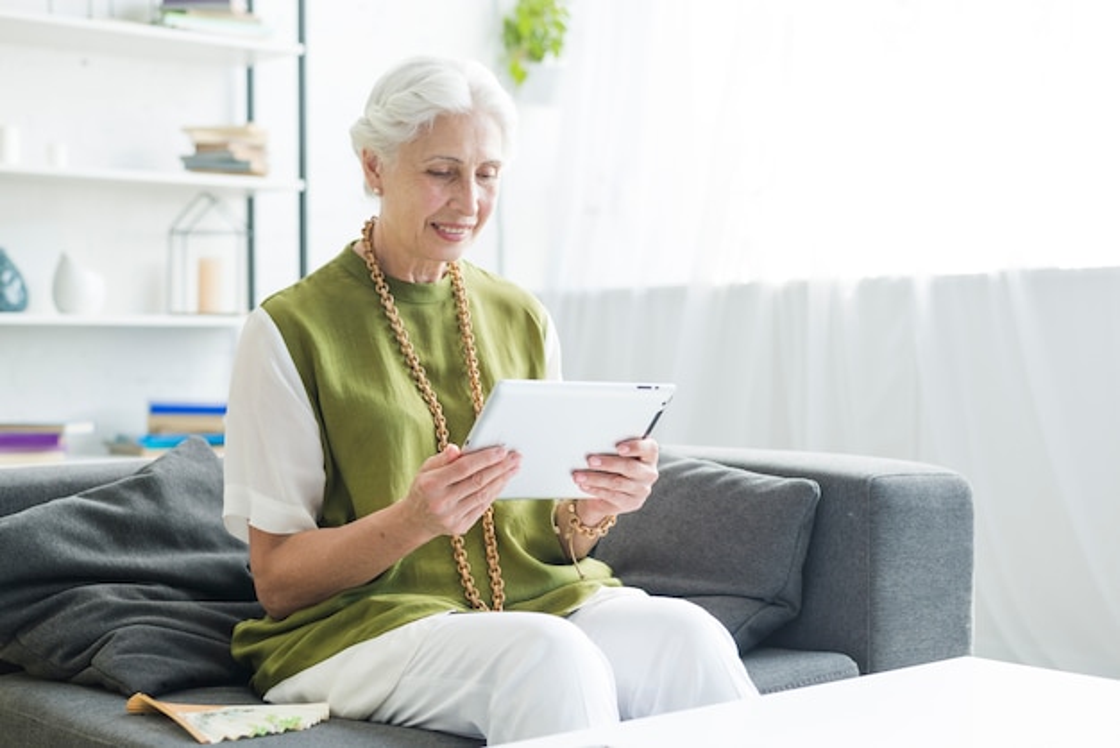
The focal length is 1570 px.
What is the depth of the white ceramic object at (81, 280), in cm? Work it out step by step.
Endpoints: (67, 253), (67, 314)
Real span ≈ 15.4 cm
Apparent span = 314 − 253 = 61 px
Distance = focal length × real span / apparent span = 1570 × 15.4 / 61 = 396.4 cm
